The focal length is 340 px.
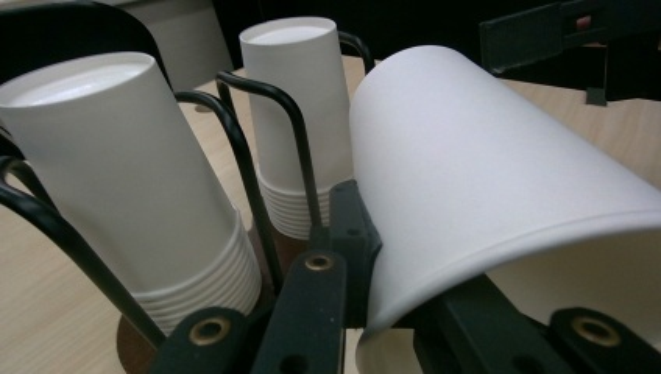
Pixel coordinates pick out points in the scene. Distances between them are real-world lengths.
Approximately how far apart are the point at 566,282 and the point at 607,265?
1.5cm

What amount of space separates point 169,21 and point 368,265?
1.66m

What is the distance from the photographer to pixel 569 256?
0.11 meters

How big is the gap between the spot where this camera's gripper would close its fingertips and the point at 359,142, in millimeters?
25

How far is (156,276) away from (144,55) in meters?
0.10

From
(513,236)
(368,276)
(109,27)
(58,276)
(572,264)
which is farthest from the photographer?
(109,27)

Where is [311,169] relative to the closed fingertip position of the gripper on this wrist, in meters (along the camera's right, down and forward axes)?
(-0.021, -0.016, 0.071)

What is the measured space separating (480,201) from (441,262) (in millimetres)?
14

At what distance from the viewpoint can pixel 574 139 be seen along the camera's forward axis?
73 millimetres

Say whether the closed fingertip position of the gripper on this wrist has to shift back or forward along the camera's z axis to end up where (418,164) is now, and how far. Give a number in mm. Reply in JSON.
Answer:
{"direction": "back", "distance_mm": 31}

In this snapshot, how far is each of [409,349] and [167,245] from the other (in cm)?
10.8

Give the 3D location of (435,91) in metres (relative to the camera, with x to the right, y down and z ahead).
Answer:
(0.031, -0.027, 0.097)

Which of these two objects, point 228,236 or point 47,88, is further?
point 228,236

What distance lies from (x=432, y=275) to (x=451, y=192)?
0.060 ft

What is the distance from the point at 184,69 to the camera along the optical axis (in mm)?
1536

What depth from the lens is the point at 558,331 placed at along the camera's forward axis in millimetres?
55

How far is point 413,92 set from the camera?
4.00 inches

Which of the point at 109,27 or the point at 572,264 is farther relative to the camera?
the point at 109,27

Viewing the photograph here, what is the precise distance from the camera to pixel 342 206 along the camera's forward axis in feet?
0.30

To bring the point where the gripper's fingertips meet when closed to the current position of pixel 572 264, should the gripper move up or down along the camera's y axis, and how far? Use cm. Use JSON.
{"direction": "down", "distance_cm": 1.8}

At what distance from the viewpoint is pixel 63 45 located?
73.6 centimetres

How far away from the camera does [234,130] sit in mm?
144

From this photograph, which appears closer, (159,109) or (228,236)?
(159,109)

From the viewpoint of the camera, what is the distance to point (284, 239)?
245 mm

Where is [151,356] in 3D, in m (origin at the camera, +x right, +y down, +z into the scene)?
(-0.099, 0.095, 0.187)

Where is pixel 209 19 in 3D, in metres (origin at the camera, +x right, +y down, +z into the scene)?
(-0.544, -0.760, 1.527)

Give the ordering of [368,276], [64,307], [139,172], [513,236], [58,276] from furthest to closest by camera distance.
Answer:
[58,276], [64,307], [139,172], [368,276], [513,236]
